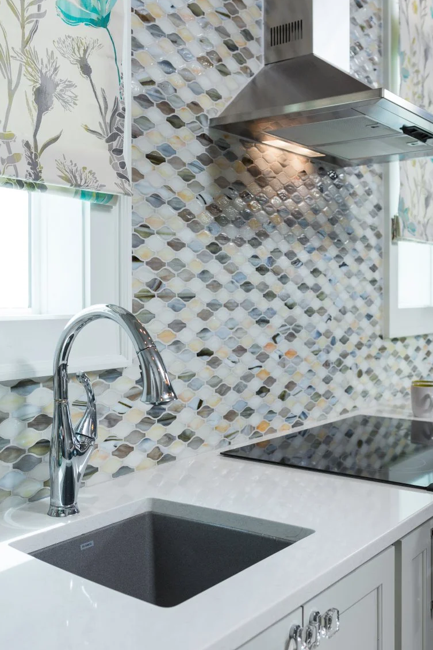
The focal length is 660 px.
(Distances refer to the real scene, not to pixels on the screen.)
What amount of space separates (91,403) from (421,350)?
6.17 ft

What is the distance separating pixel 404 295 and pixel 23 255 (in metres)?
1.85

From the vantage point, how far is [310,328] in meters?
2.02

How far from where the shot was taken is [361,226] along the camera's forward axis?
2296 mm

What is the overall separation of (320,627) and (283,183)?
1281 mm

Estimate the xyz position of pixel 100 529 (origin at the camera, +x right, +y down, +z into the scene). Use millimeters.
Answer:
(-205, 361, 1159)

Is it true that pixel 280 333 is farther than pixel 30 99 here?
Yes

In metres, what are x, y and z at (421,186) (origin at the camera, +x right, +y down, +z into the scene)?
(0.79, -0.53, 2.53)

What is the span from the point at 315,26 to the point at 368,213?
76cm

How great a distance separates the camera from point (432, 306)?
2.85 meters

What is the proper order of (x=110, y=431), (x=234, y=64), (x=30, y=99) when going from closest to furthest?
(x=30, y=99) → (x=110, y=431) → (x=234, y=64)

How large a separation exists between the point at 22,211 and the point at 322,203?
106cm

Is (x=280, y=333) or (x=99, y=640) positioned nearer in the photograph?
(x=99, y=640)

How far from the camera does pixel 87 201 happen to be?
1306 millimetres

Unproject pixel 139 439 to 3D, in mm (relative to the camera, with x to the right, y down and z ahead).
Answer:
(-169, 250, 1438)

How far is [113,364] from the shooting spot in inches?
53.0

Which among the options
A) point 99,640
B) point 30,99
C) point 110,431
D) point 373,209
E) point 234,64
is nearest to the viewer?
point 99,640

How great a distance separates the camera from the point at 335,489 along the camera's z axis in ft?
4.34

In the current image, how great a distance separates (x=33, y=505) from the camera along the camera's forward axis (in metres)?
1.20

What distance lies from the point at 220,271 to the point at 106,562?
775 mm

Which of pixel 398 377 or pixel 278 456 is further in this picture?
pixel 398 377

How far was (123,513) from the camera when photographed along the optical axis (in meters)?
1.21

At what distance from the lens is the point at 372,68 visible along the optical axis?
93.1 inches
